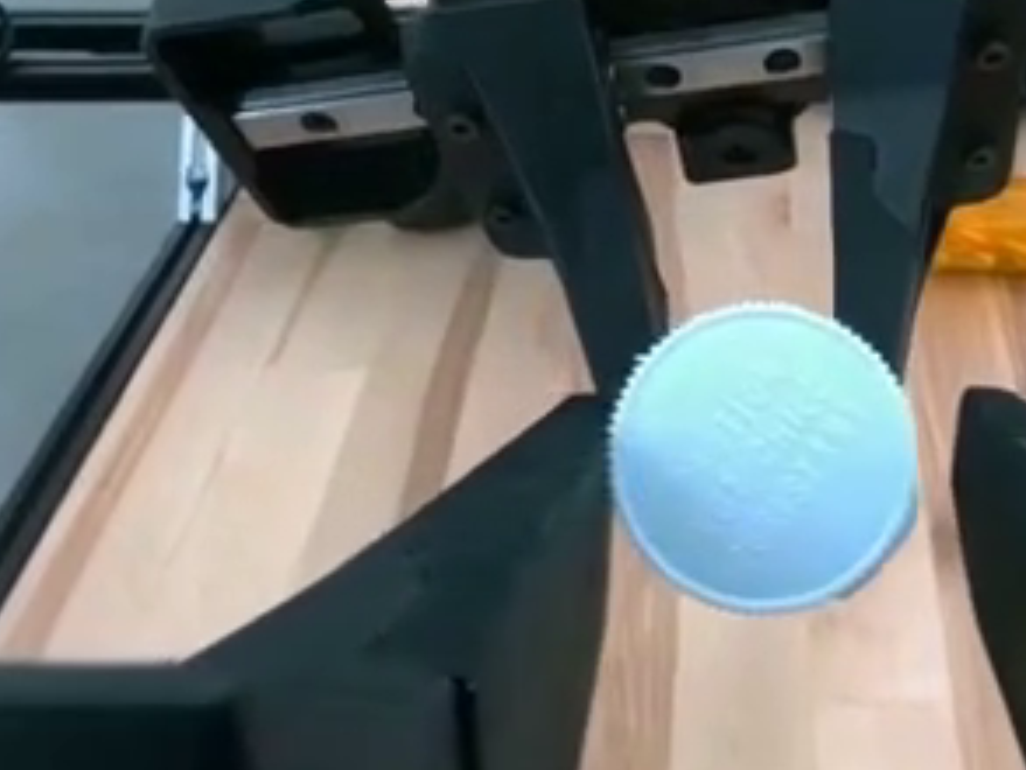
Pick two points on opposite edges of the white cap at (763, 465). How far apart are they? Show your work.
Real size ≈ 2.6 cm
Endpoints: (763, 306), (763, 610)
Apparent size = 610 − 306 = 304 px
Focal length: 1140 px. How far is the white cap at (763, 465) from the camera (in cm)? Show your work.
Depth = focal length × real size / apparent size = 1140 × 2.6 / 304 = 9.8 cm
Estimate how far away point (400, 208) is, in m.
0.223
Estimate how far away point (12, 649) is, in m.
0.373
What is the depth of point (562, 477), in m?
0.084
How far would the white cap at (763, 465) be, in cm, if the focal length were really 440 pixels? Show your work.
Depth = focal length × real size / apparent size = 440 × 2.6 / 304 = 3.8 cm
